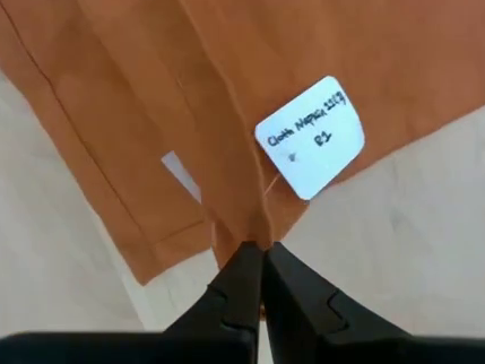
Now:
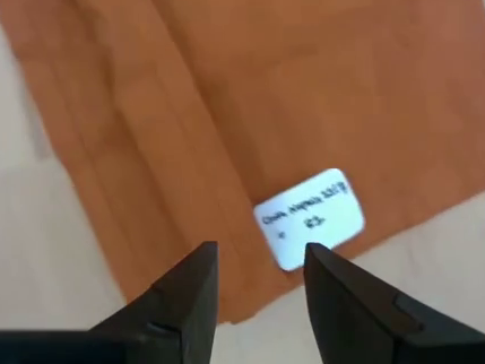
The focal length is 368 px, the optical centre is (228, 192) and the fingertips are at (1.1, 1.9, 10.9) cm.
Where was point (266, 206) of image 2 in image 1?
[269, 124]
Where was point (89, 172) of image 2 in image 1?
[47, 94]
